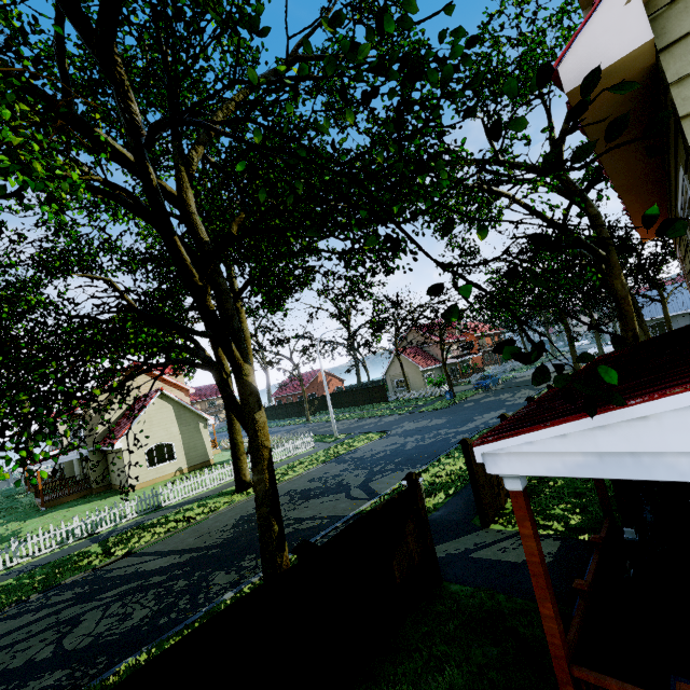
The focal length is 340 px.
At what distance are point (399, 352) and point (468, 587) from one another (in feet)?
120

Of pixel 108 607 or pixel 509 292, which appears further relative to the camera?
pixel 509 292

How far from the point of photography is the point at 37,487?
2686 centimetres

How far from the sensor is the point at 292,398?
64.1 m

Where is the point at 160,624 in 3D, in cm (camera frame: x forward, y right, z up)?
(803, -430, -651)

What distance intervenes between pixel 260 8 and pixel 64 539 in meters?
20.2

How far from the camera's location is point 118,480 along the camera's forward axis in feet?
82.0

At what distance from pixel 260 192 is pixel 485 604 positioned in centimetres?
757

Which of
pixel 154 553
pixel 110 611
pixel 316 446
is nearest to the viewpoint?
pixel 110 611

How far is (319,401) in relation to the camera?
5247 cm

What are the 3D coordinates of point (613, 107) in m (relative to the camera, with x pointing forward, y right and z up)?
(2.81, 2.19, 1.93)

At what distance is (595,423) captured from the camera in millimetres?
2793

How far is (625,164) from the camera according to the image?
3930mm

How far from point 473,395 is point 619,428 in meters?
34.6

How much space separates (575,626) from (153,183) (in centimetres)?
782

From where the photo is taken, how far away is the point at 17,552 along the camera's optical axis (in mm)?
14078

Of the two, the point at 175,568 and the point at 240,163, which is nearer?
the point at 240,163

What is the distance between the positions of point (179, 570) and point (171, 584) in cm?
78

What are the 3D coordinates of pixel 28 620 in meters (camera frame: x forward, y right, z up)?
(9.58, -8.78, -7.65)

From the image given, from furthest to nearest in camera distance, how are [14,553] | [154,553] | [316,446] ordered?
1. [316,446]
2. [14,553]
3. [154,553]

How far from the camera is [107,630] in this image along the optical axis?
827cm

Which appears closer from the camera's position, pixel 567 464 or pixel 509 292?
pixel 567 464

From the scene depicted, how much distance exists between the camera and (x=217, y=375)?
934cm
